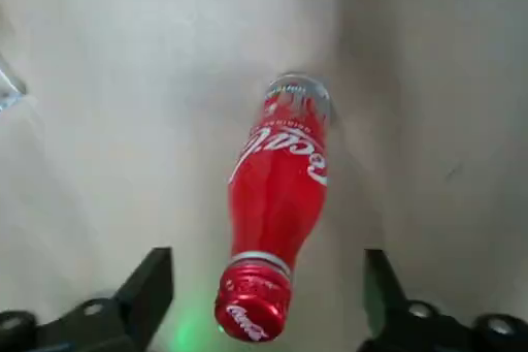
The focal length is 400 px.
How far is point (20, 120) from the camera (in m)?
0.342
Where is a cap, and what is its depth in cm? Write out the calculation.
Pixel: (254, 295)
Opposite edges: (244, 339), (261, 261)
Size in pixels = sqrt((261 - 244)^2 + (339 - 261)^2) = 80 px
True size ≈ 2.9 cm
Depth = focal length * true size / size in pixels = 400 * 2.9 / 80 = 14.5 cm
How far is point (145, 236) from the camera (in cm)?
39.4
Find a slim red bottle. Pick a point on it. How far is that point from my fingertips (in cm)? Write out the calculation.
Where the fingertips would meet: pixel (270, 261), depth ≈ 15.6 cm
Slim red bottle: pixel (276, 187), depth ≈ 18.9 cm
Forward = object depth - fingertip depth = 18.9 - 15.6 = 3.3 cm
Right of the fingertips ≈ 0.1 cm
Down from the fingertips ≈ -2.4 cm
Total distance = sqrt(forward^2 + right^2 + down^2) = sqrt(3.3^2 + 0.1^2 + (-2.4)^2) = 4.1 cm
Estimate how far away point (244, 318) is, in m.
0.146
